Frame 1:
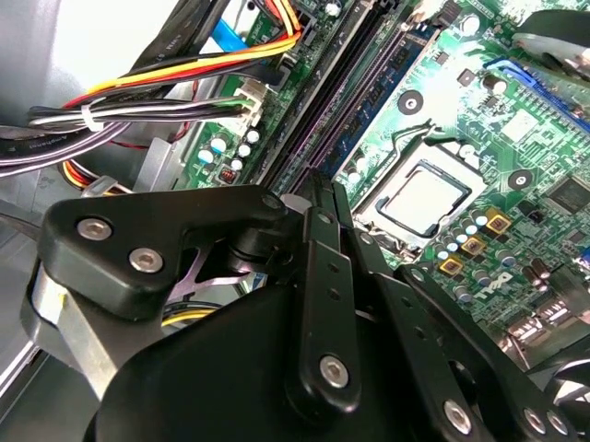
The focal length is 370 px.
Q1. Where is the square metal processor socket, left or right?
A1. right

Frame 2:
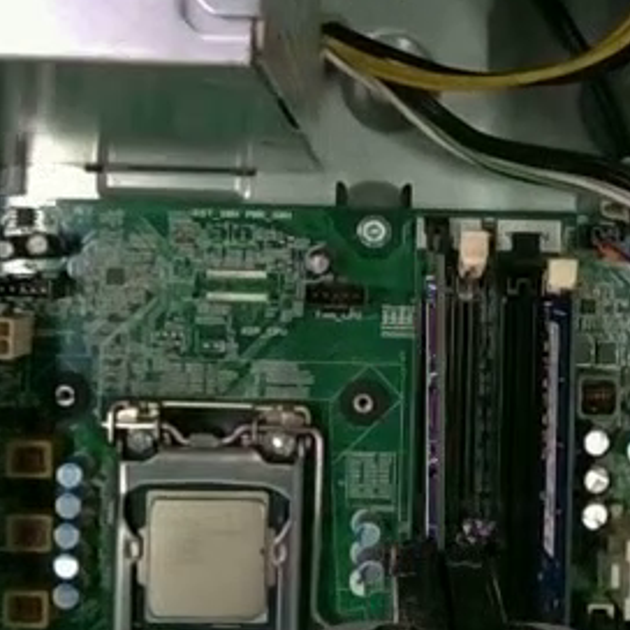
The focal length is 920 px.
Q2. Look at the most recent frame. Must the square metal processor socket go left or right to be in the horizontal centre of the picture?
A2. right

